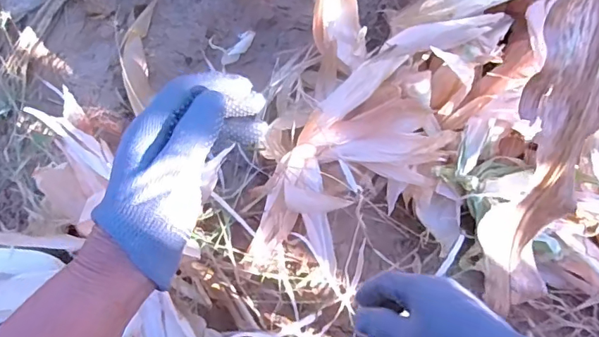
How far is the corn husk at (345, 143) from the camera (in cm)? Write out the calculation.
Endpoints: (251, 261), (415, 99)
True span ~ 32.2 cm
Span in the image = sqrt((415 - 251)**2 + (261 - 99)**2) = 231 px
Focal length ~ 490 px
Depth = focal length * true span / span in the image = 490 * 32.2 / 231 = 68.3 cm
